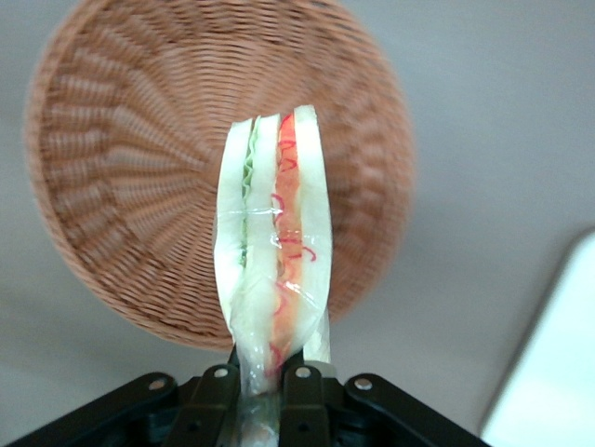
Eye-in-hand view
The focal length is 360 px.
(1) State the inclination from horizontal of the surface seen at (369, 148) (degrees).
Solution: 62°.
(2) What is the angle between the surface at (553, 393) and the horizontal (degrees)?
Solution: 1°.
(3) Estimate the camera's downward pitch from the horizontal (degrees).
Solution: 74°.
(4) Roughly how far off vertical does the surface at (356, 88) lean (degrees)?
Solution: 25°.
